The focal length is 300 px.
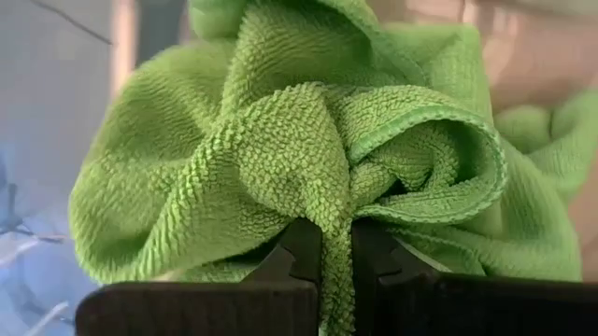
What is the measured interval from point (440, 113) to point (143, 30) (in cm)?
19.3

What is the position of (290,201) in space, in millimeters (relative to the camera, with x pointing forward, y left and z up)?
(92, 3, -9)

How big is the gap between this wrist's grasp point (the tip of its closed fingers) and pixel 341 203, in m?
0.03

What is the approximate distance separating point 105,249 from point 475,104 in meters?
0.14

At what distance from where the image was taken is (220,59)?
0.12 meters

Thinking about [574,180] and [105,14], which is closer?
[574,180]

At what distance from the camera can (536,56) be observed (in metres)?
0.16

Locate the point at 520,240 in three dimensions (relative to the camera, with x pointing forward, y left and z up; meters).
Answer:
(0.108, -0.079, -0.025)

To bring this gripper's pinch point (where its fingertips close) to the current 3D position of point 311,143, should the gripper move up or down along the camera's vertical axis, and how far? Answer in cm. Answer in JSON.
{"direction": "up", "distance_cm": 2.7}

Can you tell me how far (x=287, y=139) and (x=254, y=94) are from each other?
2.3 cm

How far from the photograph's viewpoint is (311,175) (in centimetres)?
8.8

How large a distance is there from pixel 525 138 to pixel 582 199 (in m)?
0.08

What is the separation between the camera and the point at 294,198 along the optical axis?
0.09 meters

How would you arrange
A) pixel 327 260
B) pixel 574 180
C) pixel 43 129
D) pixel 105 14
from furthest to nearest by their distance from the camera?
pixel 43 129 → pixel 105 14 → pixel 574 180 → pixel 327 260

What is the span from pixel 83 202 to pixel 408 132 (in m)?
0.11

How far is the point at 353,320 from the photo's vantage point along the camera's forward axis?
0.265 feet

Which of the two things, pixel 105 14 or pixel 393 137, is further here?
pixel 105 14

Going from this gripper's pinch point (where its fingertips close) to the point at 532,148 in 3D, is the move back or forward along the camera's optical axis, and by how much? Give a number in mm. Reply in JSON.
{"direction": "forward", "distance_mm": 41}

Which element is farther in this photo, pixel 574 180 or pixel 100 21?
pixel 100 21

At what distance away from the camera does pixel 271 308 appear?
0.04 meters

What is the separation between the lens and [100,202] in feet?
0.33

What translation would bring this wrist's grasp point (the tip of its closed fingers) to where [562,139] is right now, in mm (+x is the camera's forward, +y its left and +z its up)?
(27, -110, 33)

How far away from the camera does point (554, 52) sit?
0.16 metres

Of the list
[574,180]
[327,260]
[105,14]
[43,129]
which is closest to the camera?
[327,260]

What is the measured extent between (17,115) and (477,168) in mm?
330

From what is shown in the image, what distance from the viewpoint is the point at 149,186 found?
0.10 meters

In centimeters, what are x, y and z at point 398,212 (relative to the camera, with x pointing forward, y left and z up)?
(9.1, -2.9, -1.3)
